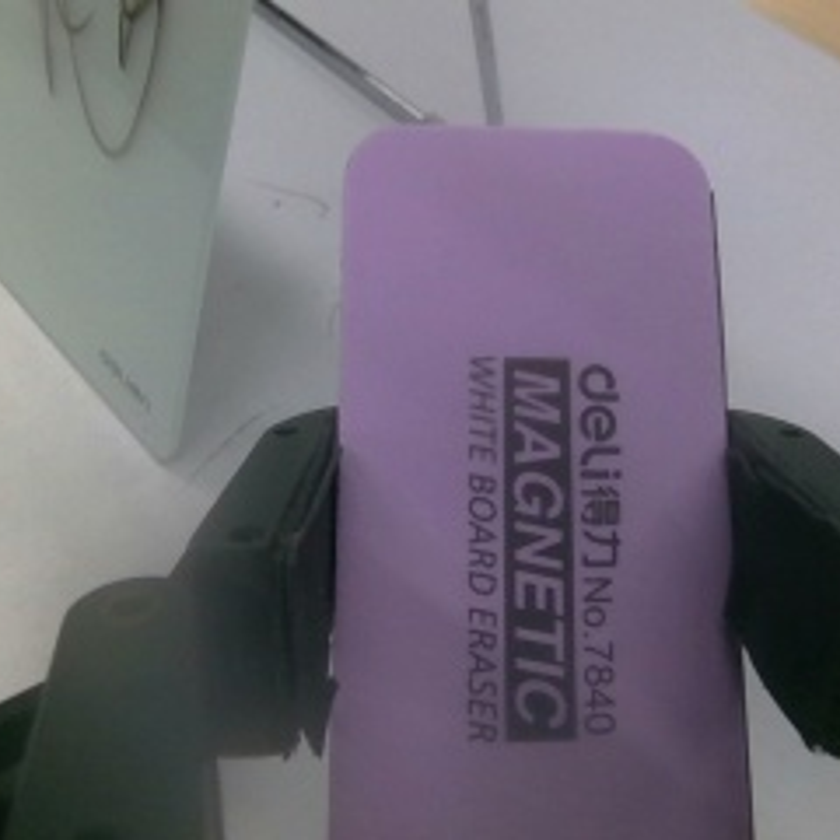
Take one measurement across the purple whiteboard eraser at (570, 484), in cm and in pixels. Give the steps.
Physical span ≈ 4.2 cm
Opposite edges: (341, 484), (726, 484)
Span in pixels = 726 - 341 = 385 px
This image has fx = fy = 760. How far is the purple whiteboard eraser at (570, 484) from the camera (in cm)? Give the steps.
Depth = focal length · physical span / span in pixels = 760 · 4.2 / 385 = 8.3 cm
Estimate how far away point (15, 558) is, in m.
0.178
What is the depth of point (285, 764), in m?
0.160
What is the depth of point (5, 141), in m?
0.188
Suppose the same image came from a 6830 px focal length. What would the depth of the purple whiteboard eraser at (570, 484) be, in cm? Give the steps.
Depth = focal length · physical span / span in pixels = 6830 · 4.2 / 385 = 74.5 cm
